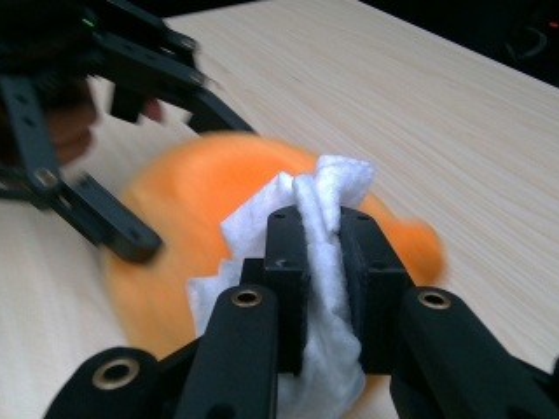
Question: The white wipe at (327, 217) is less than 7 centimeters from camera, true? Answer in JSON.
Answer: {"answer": false}

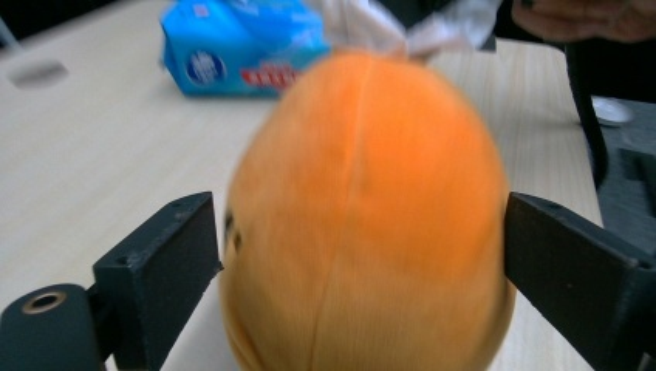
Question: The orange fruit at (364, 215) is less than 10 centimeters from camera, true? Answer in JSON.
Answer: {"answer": true}

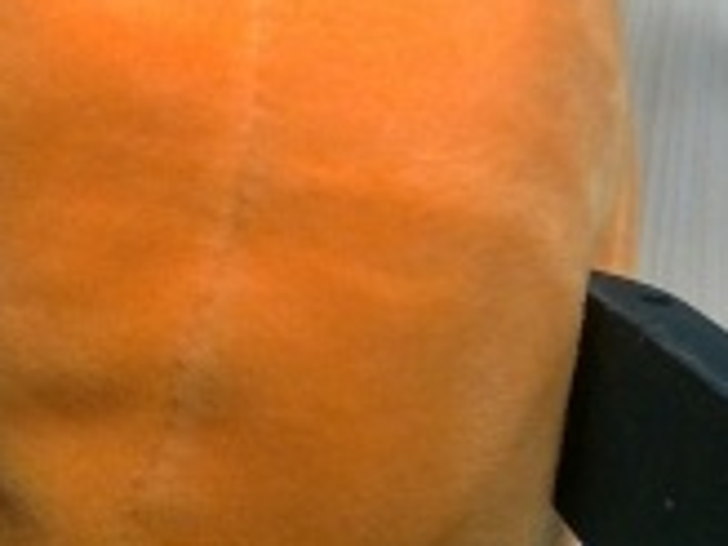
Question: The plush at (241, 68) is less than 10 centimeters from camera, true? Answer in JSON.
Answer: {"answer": true}

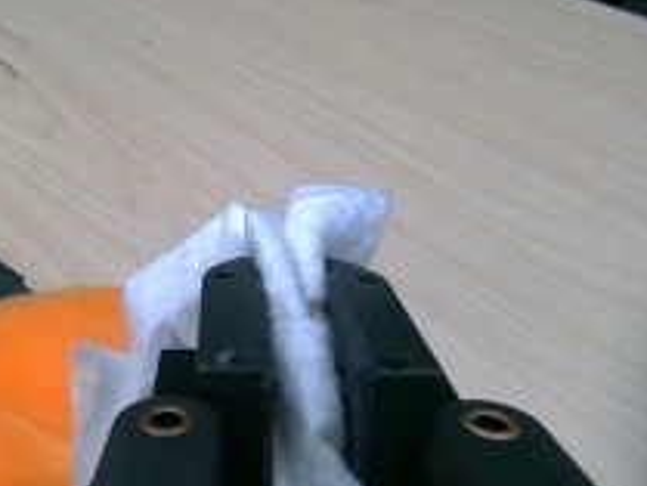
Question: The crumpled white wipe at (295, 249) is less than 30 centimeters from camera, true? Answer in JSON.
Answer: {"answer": true}

